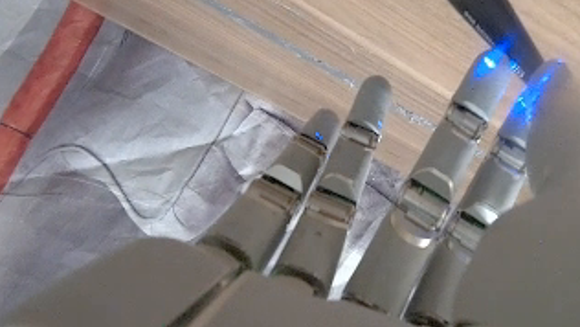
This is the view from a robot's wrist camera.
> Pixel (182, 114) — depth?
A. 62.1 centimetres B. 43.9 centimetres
A
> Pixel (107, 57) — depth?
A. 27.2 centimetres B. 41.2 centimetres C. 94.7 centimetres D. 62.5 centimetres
D
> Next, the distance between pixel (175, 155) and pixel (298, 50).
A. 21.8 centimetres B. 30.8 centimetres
B
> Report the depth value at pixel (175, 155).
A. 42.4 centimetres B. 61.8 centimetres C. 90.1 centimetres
B
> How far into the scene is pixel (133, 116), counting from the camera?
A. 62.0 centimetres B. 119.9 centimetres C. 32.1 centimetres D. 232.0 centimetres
A
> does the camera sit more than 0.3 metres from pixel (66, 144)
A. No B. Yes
B
